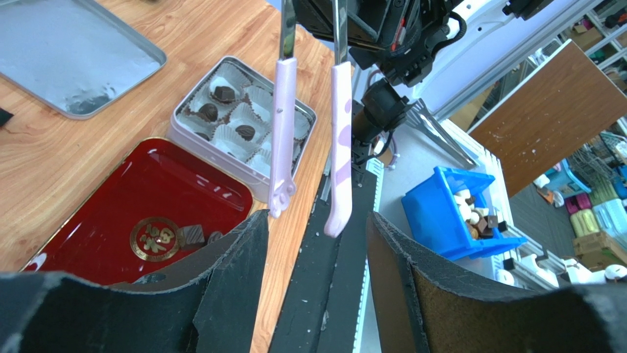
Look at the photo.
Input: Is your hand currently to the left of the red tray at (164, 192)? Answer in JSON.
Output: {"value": false}
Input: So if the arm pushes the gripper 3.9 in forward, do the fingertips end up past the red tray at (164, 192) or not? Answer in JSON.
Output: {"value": false}
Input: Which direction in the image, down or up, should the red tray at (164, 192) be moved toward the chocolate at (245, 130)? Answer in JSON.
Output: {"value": "up"}
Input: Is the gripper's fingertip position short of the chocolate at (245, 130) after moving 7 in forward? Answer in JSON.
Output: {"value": true}
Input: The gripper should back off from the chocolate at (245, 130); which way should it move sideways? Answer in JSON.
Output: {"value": "right"}
